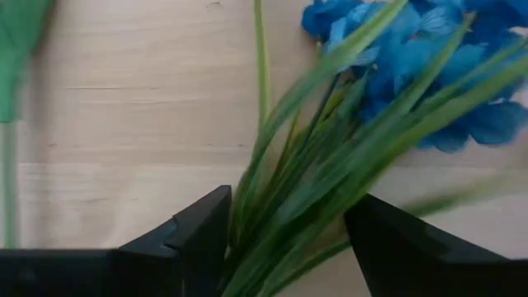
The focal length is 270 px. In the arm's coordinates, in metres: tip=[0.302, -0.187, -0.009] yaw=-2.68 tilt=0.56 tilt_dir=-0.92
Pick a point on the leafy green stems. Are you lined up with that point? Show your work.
Leafy green stems: at (313, 166)
Where the gripper would land: (291, 195)
Offset right in the picture ≈ 0.010 m
Offset up in the picture ≈ 0.011 m
Picture right, in the arm's axes = (cos(yaw), sin(yaw)) = (cos(-2.68), sin(-2.68)) = (-0.895, -0.445)
Picture up, in the arm's axes = (-sin(yaw), cos(yaw)) = (0.445, -0.895)
Move = offset right × picture right + offset up × picture up = 0.010 × (-0.895, -0.445) + 0.011 × (0.445, -0.895) = (-0.004, -0.014) m
Goal = tip + move = (0.302, -0.187) + (-0.004, -0.014) = (0.298, -0.201) m
Distance to move = √((-0.004)² + (-0.014)²) = 0.015 m
Lined up (within 0.02 m)? 0.015 < 0.02, so yes
